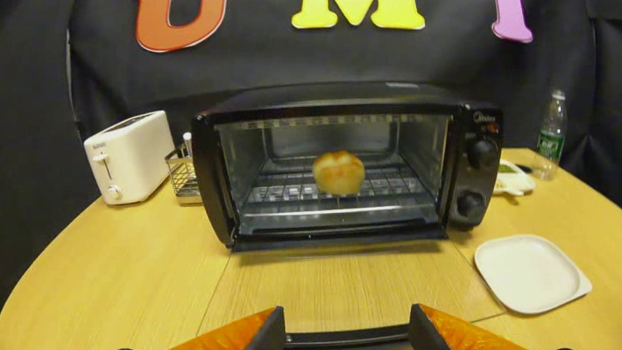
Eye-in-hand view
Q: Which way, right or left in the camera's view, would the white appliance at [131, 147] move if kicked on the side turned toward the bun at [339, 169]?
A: left
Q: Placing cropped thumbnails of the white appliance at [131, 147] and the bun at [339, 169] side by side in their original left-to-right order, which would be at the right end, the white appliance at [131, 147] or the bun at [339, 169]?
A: the bun
